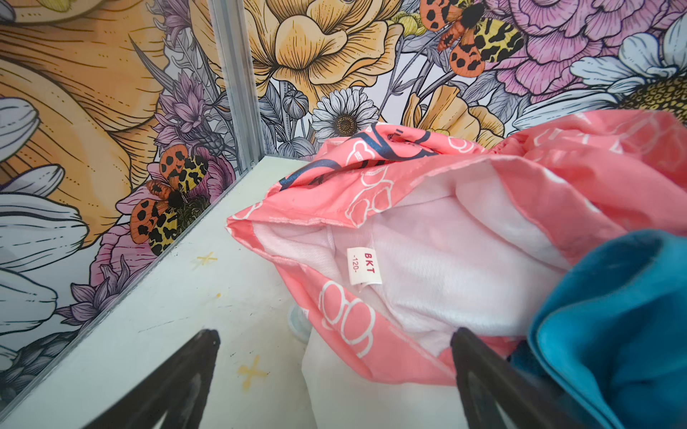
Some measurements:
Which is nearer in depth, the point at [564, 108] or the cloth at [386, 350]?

The cloth at [386, 350].

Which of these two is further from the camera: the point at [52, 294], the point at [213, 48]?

The point at [213, 48].

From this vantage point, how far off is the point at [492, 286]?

0.128 metres.

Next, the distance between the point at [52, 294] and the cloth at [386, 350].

0.314 metres.

